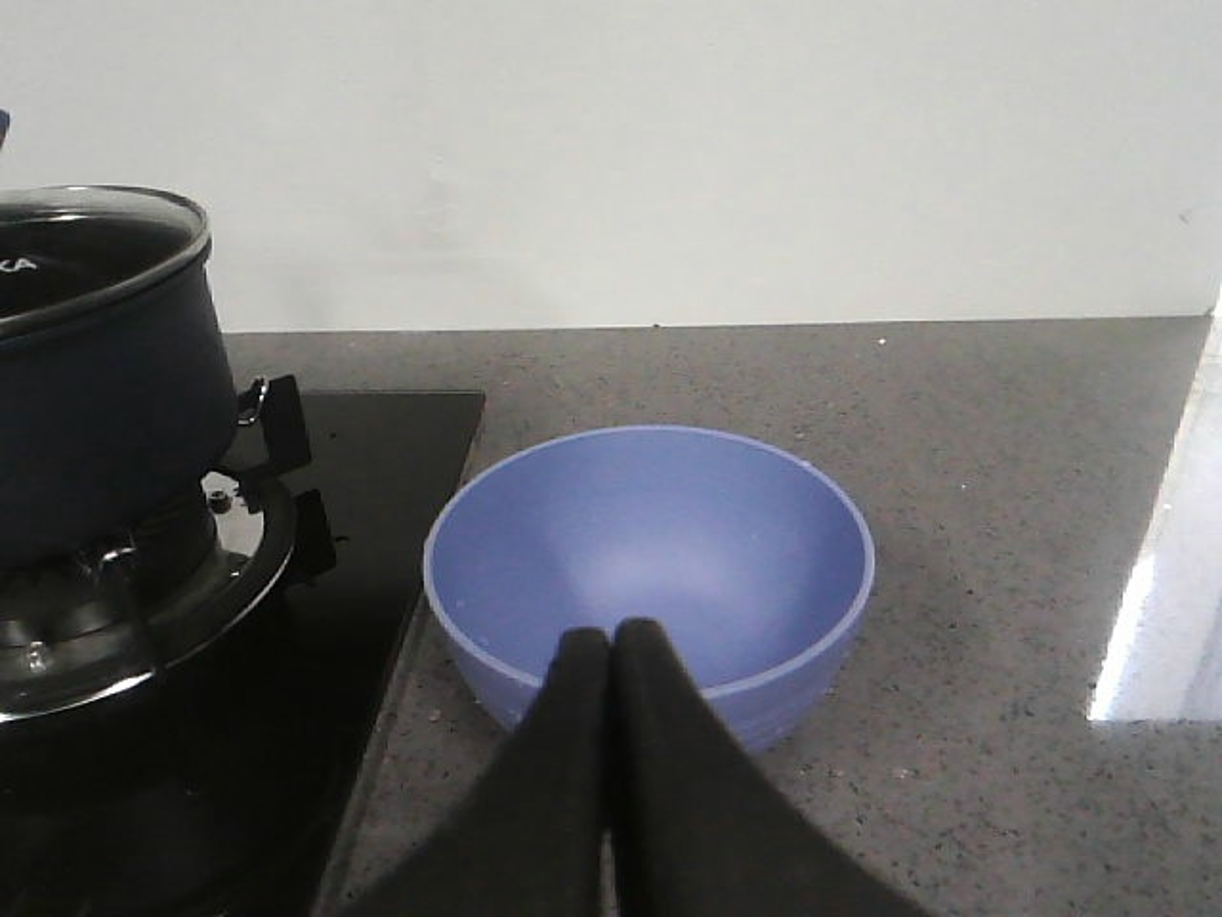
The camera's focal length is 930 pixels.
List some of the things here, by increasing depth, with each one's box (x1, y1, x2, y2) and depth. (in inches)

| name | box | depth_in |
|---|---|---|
| black cooking pot | [0, 187, 237, 571] | 12.6 |
| black gas stove | [0, 392, 483, 917] | 13.7 |
| blue plastic bowl | [424, 426, 874, 751] | 14.9 |

